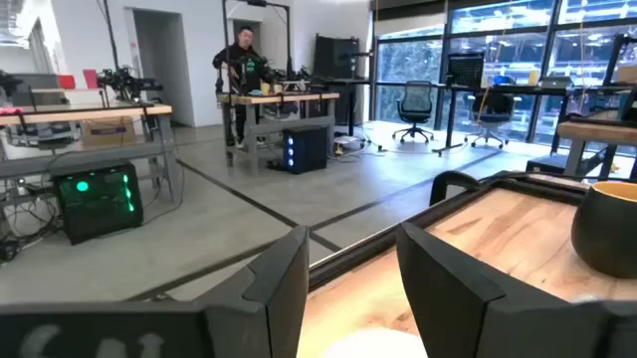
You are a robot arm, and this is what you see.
Check whether the dark mug lies right of the TCP.
(a) No
(b) Yes
(b) Yes
How far ahead, along the approach direction, is the dark mug from the gripper fingers?
(a) 14.9 cm
(b) 25.6 cm
(b) 25.6 cm
